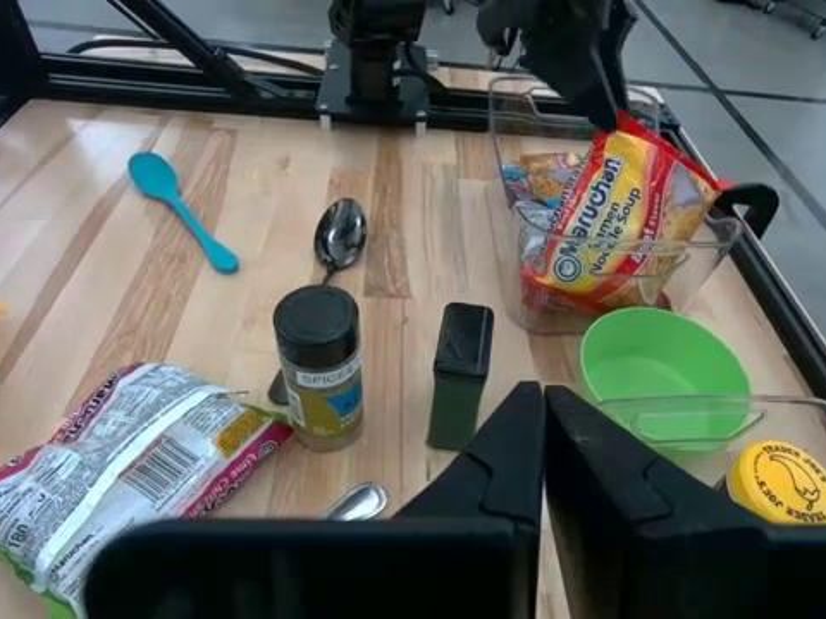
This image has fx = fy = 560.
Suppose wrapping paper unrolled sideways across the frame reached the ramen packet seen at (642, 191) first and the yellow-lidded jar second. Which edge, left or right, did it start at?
Left.
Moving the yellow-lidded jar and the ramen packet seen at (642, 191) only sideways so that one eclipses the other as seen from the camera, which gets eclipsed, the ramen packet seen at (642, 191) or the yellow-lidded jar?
The ramen packet.
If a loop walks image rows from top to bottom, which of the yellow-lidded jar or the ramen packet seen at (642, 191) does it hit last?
The yellow-lidded jar.
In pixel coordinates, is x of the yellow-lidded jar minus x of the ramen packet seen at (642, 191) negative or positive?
Positive.
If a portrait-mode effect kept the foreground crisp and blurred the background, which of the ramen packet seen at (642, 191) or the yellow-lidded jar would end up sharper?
The yellow-lidded jar.
